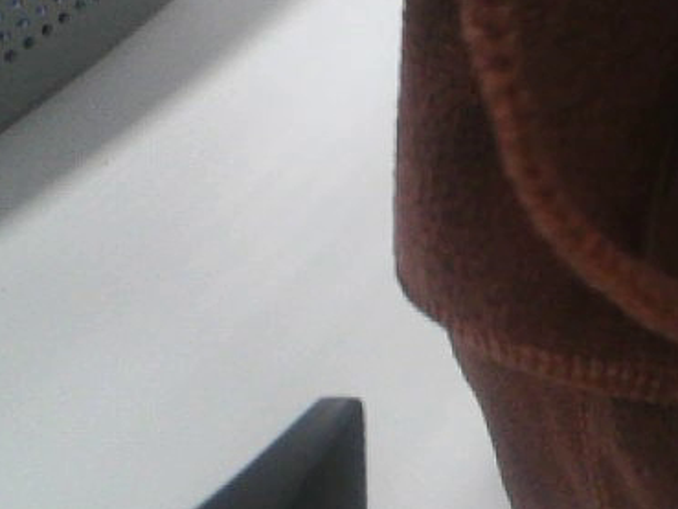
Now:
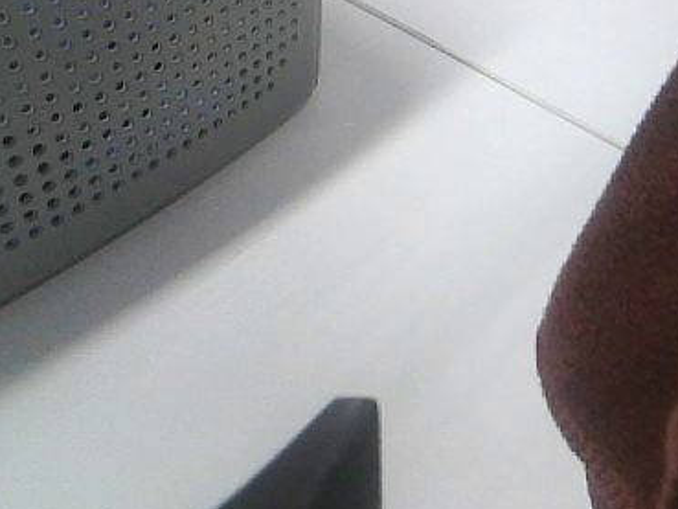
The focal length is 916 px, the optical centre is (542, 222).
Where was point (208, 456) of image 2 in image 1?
[83, 383]
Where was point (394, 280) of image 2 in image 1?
[284, 176]
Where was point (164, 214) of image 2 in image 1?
[18, 124]
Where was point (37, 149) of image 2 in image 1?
out of view
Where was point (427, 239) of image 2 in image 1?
[320, 130]
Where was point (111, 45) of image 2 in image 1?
out of view
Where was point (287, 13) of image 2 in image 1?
out of view
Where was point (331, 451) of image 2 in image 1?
on the gripper
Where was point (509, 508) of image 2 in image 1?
[422, 406]
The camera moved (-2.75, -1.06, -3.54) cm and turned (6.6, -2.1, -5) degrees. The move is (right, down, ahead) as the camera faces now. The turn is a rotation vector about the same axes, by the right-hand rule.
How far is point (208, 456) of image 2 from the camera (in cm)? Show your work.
In image 1: (83, 383)
Lens distortion: small
With the camera's turn undone = (83, 383) rotated by (-6.6, 2.1, 5) degrees = (97, 450)
Disparity in x = 97 - 208 = -111 px
Pixels from centre = 97 - 542 = -445 px
Depth = (focal length * move right - pixels from centre * move ahead) / disparity = (916 * (-2.75) - (-445) * (-3.54)) / (-111) = (-2519 - 1575.3) / (-111) = -4094.3 / (-111) = 36.9 cm
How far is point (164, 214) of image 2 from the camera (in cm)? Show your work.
In image 1: (18, 124)
Lens distortion: too large to triangulate
Estimated depth: about 46.6 cm
